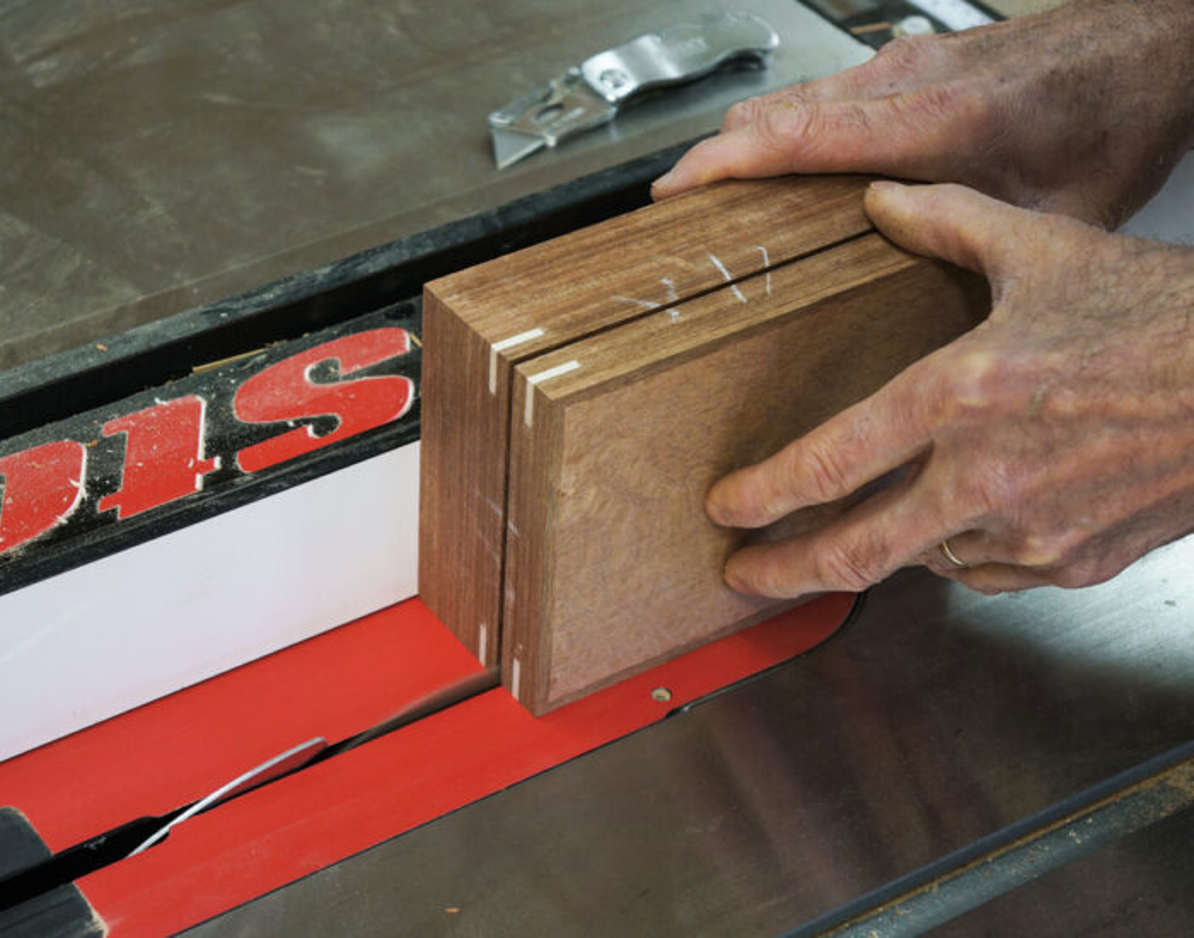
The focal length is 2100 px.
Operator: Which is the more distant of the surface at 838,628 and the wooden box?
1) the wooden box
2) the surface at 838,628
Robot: 2
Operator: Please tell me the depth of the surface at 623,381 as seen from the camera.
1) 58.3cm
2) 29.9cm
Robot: 1
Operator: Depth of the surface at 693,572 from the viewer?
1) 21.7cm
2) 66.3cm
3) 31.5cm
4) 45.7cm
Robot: 2
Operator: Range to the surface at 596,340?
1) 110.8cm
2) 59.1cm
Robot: 2
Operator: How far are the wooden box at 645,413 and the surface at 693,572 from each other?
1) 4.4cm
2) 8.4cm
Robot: 2
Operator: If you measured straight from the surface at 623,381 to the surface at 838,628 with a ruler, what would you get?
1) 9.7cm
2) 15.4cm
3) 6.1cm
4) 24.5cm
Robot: 2
